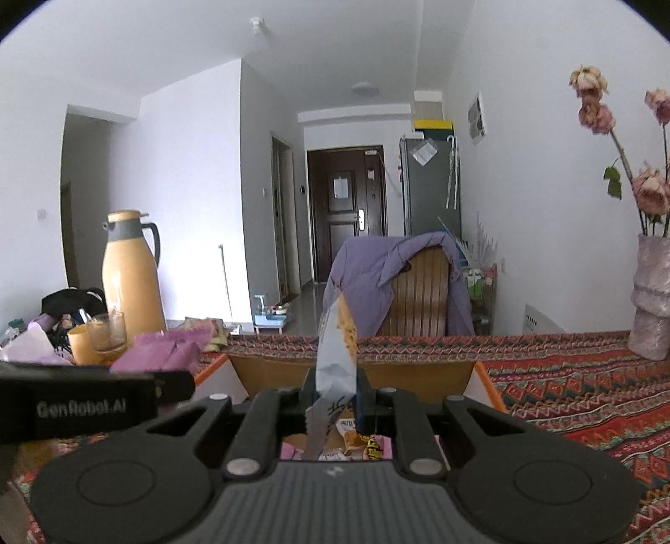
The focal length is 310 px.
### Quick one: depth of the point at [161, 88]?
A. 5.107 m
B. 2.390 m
B. 2.390 m

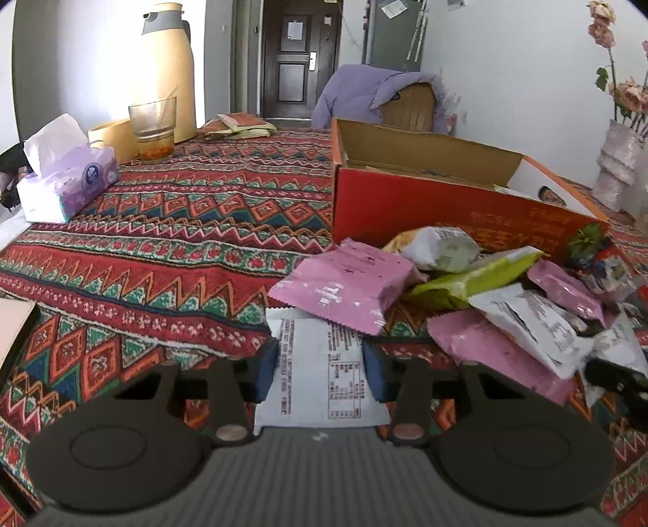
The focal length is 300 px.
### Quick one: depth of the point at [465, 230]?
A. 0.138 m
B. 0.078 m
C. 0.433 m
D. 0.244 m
D. 0.244 m

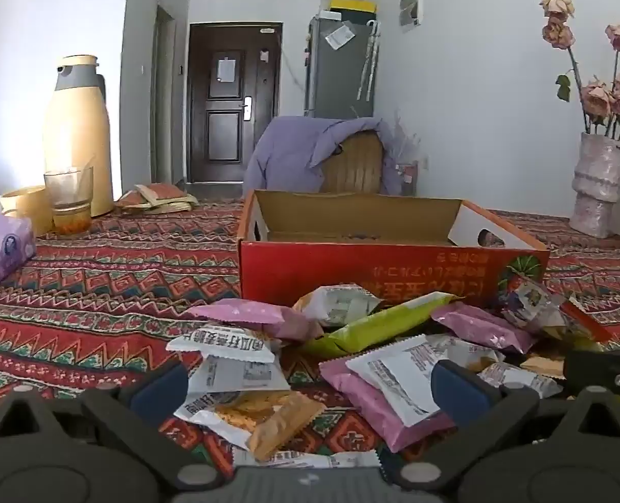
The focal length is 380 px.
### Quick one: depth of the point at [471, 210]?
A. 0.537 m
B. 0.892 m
A. 0.537 m

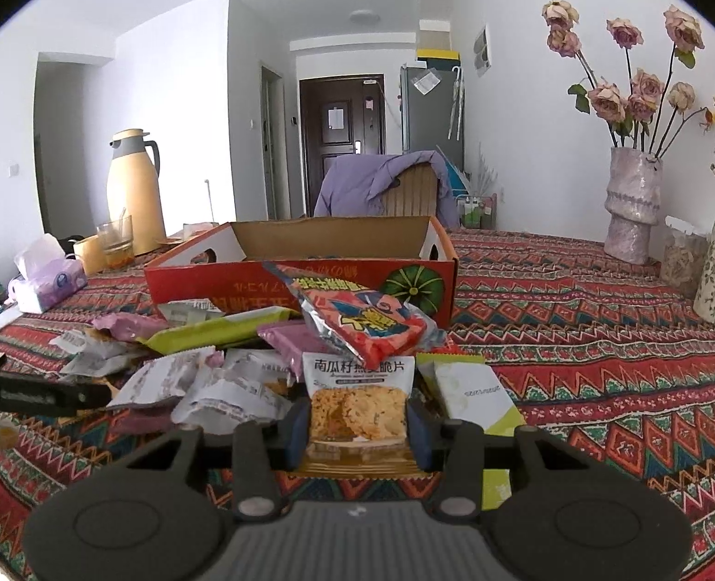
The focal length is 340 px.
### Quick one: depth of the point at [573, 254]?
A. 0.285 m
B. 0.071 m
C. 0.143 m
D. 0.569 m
D. 0.569 m

